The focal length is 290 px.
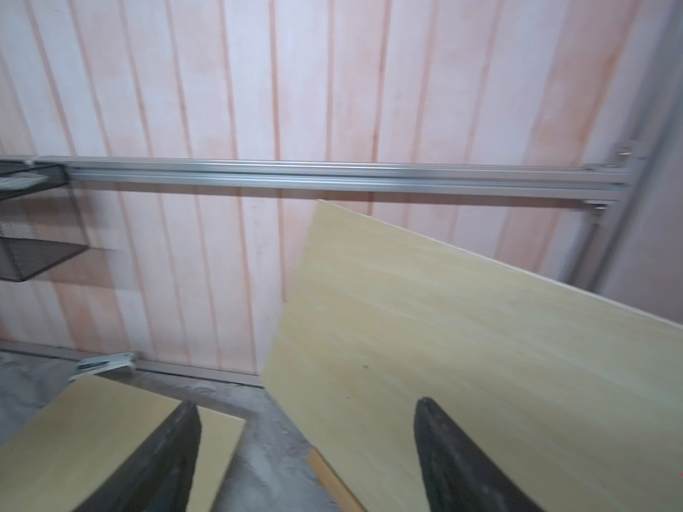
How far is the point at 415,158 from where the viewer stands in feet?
1.317

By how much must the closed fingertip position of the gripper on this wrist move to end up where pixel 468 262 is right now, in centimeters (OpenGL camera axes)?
(12.6, 4.5, -18.6)

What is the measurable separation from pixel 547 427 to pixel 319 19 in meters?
0.442

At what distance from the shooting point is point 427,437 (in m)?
0.089

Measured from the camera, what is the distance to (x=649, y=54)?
338mm

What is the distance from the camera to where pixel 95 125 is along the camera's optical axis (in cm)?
39.7

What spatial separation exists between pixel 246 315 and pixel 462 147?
0.423 metres

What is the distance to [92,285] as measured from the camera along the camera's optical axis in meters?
0.509

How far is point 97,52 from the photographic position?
0.359 m

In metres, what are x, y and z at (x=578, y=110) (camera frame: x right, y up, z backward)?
(0.267, 0.156, -0.360)

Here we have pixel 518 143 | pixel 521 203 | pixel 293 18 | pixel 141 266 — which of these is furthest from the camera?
pixel 141 266

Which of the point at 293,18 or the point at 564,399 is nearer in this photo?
the point at 564,399

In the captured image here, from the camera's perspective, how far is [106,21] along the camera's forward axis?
0.345 m

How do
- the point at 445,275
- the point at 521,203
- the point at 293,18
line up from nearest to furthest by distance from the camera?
1. the point at 445,275
2. the point at 293,18
3. the point at 521,203

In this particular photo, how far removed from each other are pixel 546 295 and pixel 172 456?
27.0 centimetres

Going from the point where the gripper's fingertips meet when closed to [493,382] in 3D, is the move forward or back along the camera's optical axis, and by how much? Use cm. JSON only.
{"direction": "forward", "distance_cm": 17.2}

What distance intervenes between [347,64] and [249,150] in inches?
6.69

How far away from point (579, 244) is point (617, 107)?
0.498ft

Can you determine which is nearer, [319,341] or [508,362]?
[508,362]

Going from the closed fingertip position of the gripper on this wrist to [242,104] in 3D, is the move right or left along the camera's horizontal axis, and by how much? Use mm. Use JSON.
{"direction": "left", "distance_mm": 129}

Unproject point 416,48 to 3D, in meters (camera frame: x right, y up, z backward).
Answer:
(0.086, 0.228, -0.347)

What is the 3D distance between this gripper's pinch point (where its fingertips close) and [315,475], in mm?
408

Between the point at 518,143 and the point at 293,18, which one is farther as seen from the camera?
the point at 518,143

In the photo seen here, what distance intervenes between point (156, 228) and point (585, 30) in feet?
2.017

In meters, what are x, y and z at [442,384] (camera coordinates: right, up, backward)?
(0.095, -0.116, -0.292)

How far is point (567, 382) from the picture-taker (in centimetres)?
23.9

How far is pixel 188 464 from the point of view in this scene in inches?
3.22
